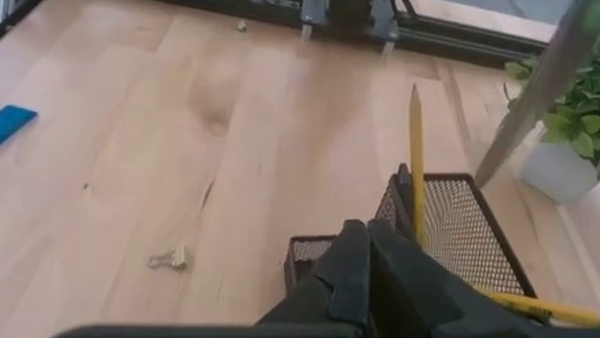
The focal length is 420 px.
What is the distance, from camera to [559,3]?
3128mm

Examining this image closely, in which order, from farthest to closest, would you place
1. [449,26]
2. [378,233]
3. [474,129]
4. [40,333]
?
[449,26] → [474,129] → [40,333] → [378,233]

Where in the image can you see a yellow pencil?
(418, 158)

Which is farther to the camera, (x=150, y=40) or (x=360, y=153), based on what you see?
(x=150, y=40)

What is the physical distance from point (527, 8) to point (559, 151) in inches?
124.61

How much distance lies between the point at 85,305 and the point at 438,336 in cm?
25.6

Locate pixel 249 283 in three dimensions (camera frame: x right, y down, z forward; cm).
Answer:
(-3.3, 7.7, 28.2)

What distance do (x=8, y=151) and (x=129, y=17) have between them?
226mm

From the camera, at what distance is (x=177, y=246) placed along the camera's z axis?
0.294m

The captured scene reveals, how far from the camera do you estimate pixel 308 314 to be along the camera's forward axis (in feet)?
0.197

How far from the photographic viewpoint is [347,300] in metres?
0.065

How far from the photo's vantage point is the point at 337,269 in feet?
0.248

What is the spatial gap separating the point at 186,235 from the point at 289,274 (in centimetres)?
7.9

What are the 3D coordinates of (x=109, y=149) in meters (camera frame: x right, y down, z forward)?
(-0.152, -0.015, 0.345)

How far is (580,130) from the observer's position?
30.6cm

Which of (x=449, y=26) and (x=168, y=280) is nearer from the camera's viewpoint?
(x=168, y=280)

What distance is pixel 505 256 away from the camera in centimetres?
20.0

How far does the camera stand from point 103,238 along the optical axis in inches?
11.40
